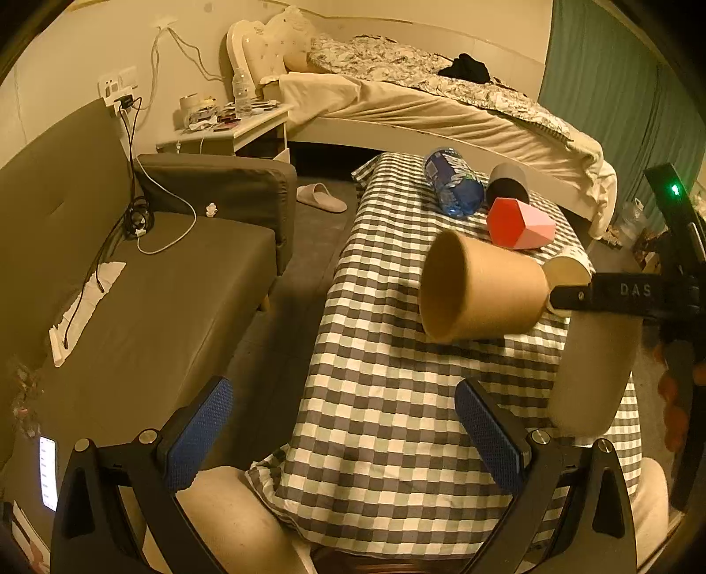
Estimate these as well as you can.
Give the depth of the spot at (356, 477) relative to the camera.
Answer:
15.0 centimeters, roughly.
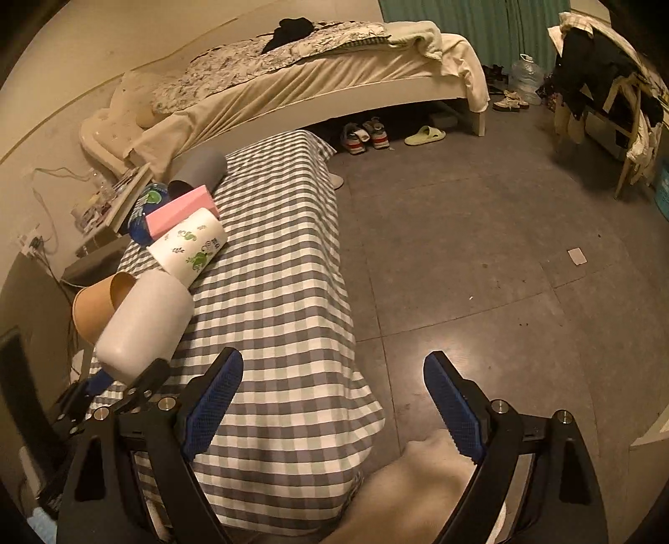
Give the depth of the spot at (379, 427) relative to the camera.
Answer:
18.8 centimeters, roughly.
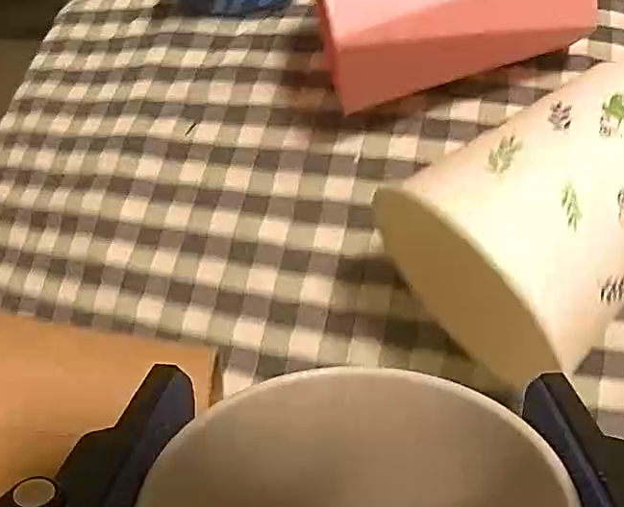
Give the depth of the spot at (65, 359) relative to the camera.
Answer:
14.2 centimeters, roughly.
